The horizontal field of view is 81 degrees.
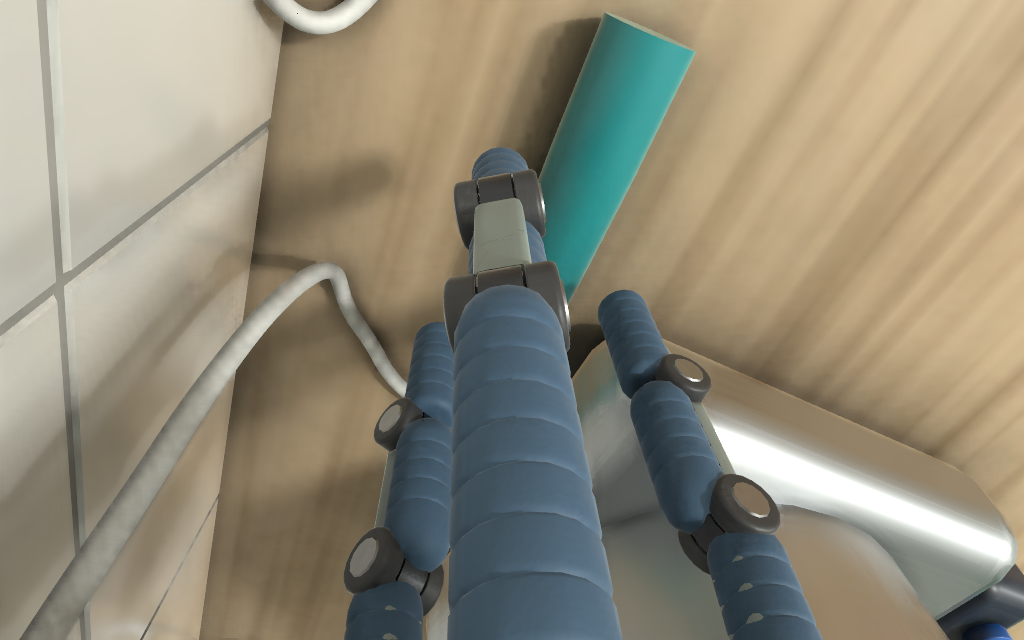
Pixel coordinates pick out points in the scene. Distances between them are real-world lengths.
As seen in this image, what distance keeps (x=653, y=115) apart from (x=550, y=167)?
0.113 ft

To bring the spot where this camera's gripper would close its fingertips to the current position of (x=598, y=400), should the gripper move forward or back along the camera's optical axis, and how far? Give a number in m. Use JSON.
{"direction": "forward", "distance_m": 0.034}

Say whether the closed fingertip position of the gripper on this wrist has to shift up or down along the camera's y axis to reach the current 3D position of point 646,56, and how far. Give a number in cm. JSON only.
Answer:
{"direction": "up", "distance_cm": 6.7}

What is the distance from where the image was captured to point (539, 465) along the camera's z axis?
6.1 cm

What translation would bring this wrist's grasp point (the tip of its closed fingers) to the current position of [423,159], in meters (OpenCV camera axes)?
(-0.034, -0.051, 0.034)

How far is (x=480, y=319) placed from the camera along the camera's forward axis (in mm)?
81

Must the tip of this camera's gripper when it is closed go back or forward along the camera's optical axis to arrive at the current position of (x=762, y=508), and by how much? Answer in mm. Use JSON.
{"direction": "back", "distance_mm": 52}

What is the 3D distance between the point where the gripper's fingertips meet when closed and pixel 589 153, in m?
0.05

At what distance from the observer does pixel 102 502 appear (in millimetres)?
161

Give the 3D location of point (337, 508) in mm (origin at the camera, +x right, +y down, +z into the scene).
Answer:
(-92, 99, 314)

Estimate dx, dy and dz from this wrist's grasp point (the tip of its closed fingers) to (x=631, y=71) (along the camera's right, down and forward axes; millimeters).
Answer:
(30, -64, -10)

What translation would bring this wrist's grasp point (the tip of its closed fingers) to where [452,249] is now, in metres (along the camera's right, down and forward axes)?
(-0.026, -0.022, 0.053)

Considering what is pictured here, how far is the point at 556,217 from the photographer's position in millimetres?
190

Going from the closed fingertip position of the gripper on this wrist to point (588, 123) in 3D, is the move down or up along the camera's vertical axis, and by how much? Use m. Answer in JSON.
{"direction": "up", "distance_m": 0.052}

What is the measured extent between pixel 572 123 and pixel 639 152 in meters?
0.02

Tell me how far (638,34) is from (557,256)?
0.07m

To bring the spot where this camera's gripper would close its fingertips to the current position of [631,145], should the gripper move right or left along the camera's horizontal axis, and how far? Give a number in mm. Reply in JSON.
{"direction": "right", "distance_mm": 32}

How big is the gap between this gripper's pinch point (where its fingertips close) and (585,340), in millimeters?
81

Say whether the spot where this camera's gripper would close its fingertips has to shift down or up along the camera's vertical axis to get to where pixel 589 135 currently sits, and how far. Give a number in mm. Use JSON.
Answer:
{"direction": "up", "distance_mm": 49}

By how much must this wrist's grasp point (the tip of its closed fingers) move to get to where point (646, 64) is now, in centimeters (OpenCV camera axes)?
(3.4, -6.5, -1.2)
